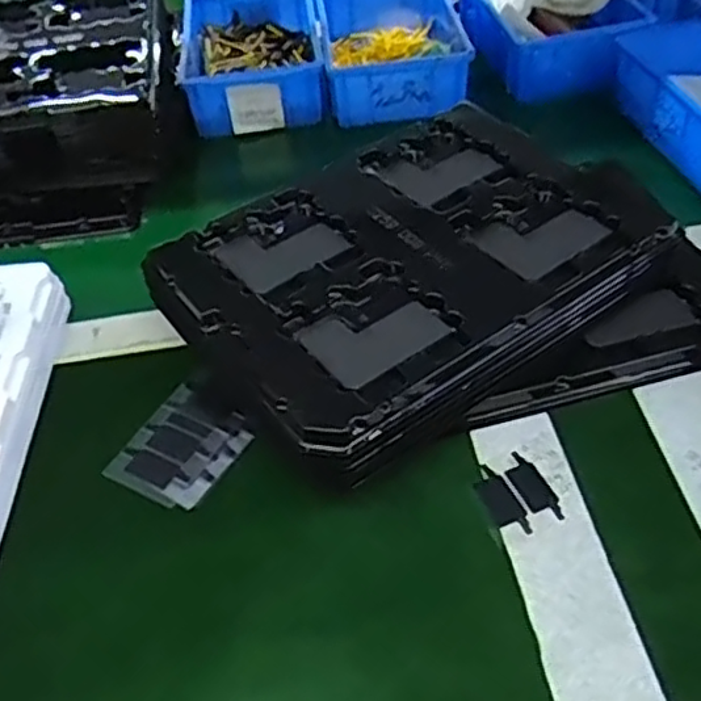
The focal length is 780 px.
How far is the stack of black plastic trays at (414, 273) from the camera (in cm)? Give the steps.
Endpoints: (240, 406), (619, 171)
True size ≈ 32.1 cm
Size in pixels = √((619 - 240)² + (406 - 171)²) = 446 px
Distance from the camera = focal length · true size / size in pixels = 780 · 32.1 / 446 = 56.1 cm
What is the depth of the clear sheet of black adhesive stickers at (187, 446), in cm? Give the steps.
Endpoints: (222, 404), (141, 495)
True size ≈ 7.8 cm
Size in pixels = √((222 - 141)² + (495 - 404)²) = 122 px
Distance from the camera = focal length · true size / size in pixels = 780 · 7.8 / 122 = 49.9 cm
